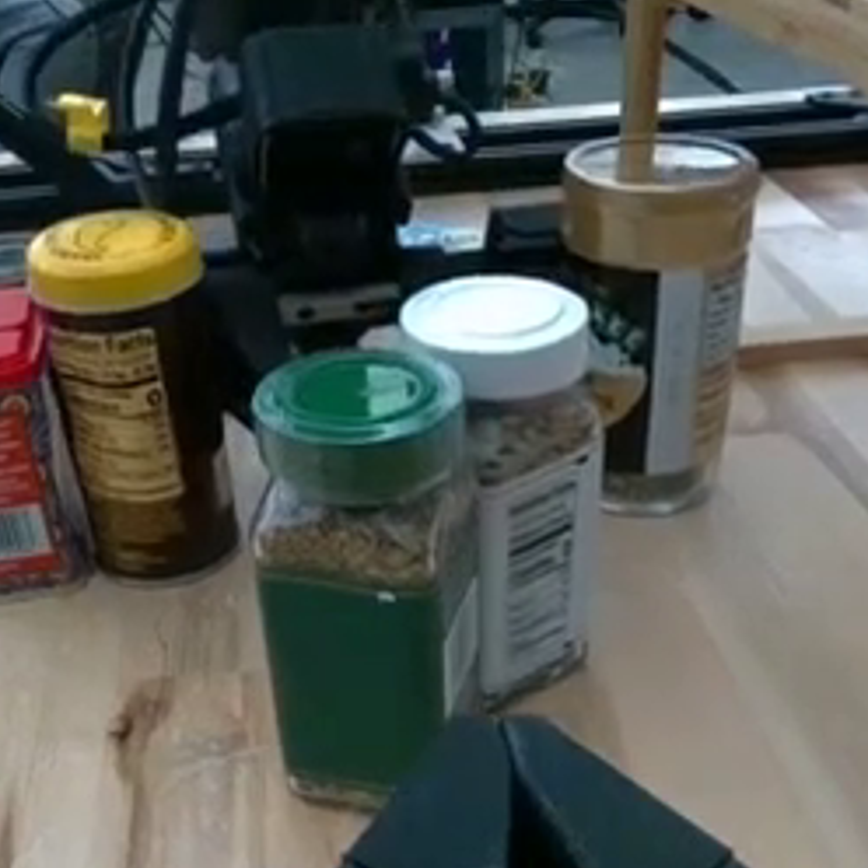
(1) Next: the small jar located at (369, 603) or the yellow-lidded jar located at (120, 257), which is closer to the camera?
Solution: The small jar
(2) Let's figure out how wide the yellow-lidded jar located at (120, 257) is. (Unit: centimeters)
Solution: 4.4 centimeters
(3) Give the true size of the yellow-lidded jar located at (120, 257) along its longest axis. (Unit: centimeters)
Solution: 11.1 centimeters
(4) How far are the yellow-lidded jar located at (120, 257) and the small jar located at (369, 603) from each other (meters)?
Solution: 0.133 meters
